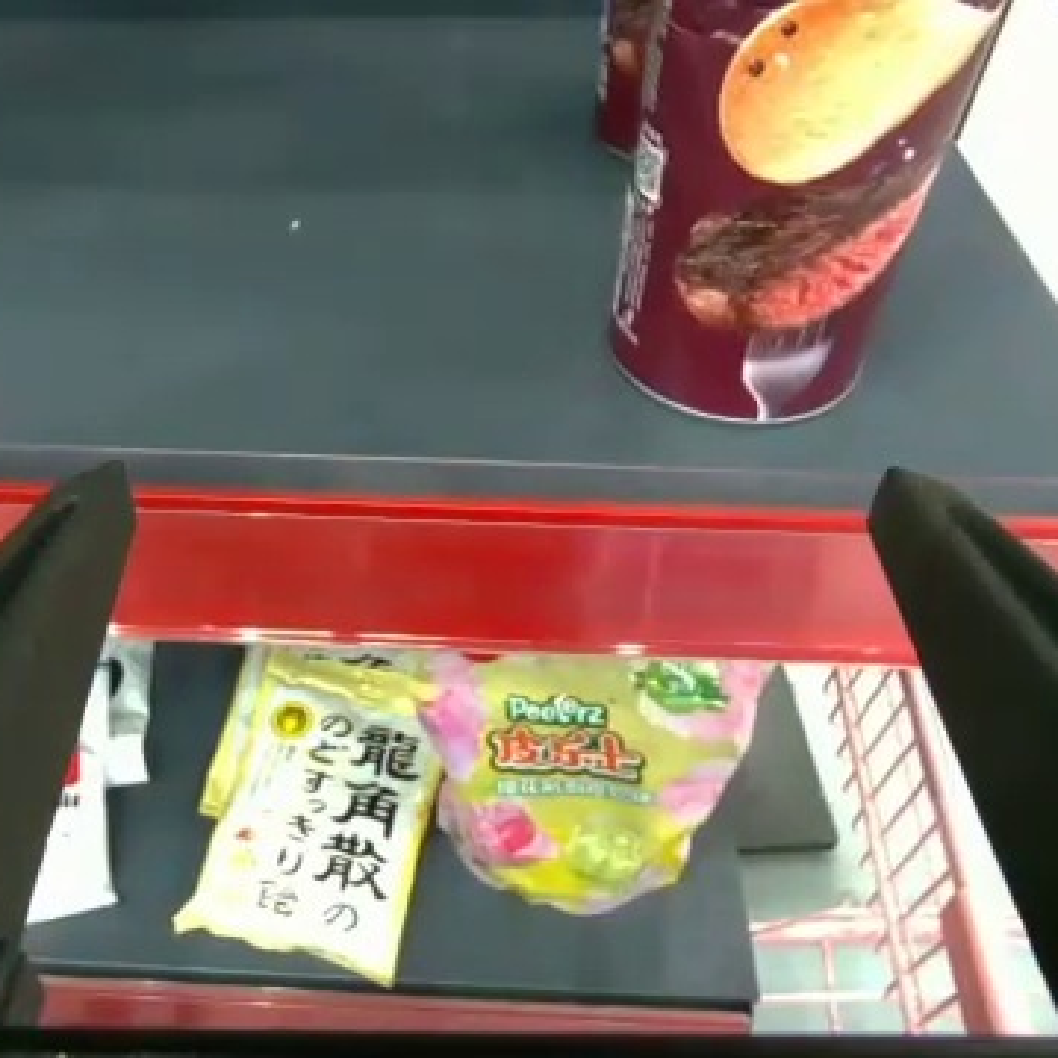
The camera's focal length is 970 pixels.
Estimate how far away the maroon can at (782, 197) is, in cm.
20.8
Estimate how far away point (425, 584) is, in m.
0.241
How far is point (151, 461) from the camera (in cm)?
24.0
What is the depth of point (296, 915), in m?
0.558
